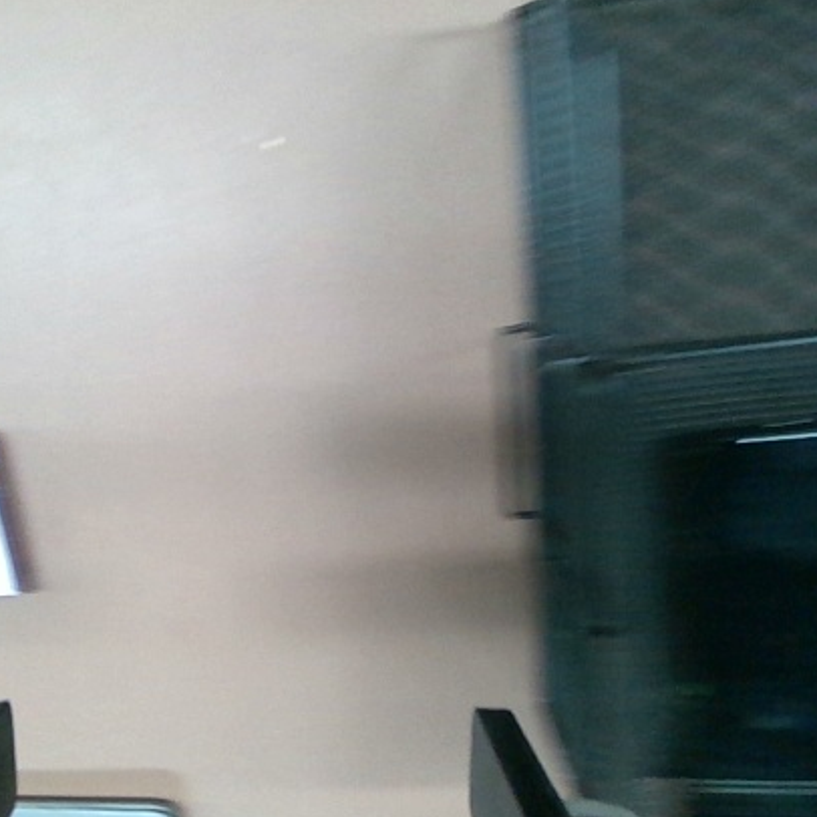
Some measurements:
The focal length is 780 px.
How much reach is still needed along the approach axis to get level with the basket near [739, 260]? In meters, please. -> 0.191 m or so.
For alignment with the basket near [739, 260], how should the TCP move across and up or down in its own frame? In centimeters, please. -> Go 20.6 cm to the right and 11.9 cm up.
